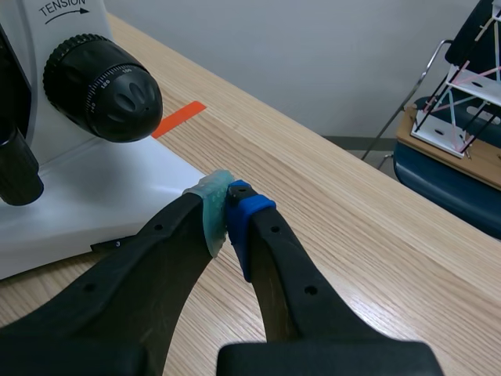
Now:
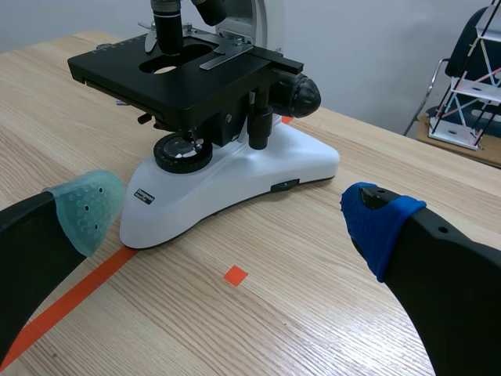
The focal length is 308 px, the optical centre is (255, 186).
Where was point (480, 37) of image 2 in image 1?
[494, 17]
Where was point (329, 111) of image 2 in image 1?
[260, 104]
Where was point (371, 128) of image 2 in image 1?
[312, 139]
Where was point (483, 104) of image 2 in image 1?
[482, 102]
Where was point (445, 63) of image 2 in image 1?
[447, 45]
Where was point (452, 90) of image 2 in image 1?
[448, 83]
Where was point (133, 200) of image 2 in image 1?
out of view
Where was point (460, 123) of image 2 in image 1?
[450, 123]
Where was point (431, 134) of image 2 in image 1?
[414, 132]
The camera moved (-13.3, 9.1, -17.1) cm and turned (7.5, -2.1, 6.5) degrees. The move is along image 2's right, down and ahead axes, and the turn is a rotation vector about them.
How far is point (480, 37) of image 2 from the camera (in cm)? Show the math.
Match in image 1: (494, 17)
Lens distortion: small
Corrected for the turn = (494, 17) rotated by (-7.5, 2.1, -6.5) degrees = (478, 38)
Parallax in x = 478 - 480 = -2 px, too small to triangulate
Estimated depth: about 107.2 cm
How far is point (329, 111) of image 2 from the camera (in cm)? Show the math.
Match in image 1: (260, 104)
Lens distortion: small
Corrected for the turn = (260, 104) rotated by (-7.5, 2.1, -6.5) degrees = (264, 145)
Parallax in x = 264 - 329 = -65 px
Pixels from centre = 264 - 255 = 9 px
Depth = (focal length * move right - pixels from centre * move ahead) / parallax = (308 * (-13.3) - 9 * (-17.1)) / (-65) = (-4096.4 - (-153.9)) / (-65) = -3942.5 / (-65) = 60.7 cm
